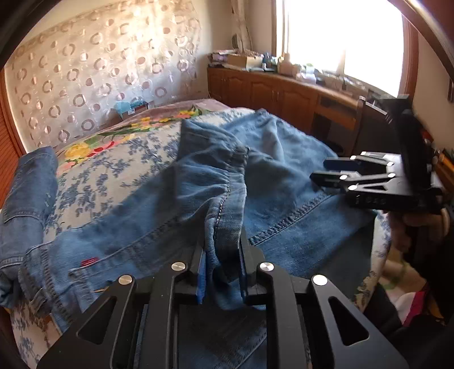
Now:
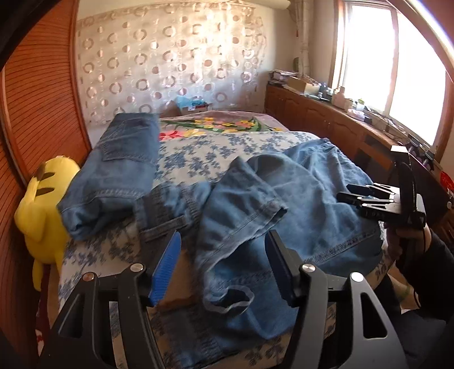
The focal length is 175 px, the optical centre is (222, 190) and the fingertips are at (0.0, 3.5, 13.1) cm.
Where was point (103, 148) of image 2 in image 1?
[5, 207]
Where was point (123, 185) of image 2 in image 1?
[13, 252]
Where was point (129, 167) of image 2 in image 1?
[16, 228]
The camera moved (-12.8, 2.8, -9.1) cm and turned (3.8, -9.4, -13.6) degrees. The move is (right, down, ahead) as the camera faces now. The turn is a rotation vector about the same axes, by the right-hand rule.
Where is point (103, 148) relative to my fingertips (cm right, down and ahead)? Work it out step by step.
In image 1: (5, 207)
Lens distortion: too large to triangulate
Depth ≈ 25.1 cm
Right of the camera ≈ -21.1 cm
Down from the camera ≈ -7.4 cm
Offset = (right, down, depth) − fingertips = (-21.1, -7.4, 25.1) − (0.0, 3.5, 13.1) = (-21.1, -10.9, 12.0) cm
If I closed now, would that point be between the fingertips? no
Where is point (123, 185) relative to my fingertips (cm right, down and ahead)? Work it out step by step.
In image 1: (13, 252)
Lens distortion: too large to triangulate
Depth ≈ 20.7 cm
Right of the camera ≈ -13.3 cm
Down from the camera ≈ -0.6 cm
Offset = (right, down, depth) − fingertips = (-13.3, -0.6, 20.7) − (0.0, 3.5, 13.1) = (-13.3, -4.1, 7.6) cm
If I closed now, would that point be between the fingertips? no
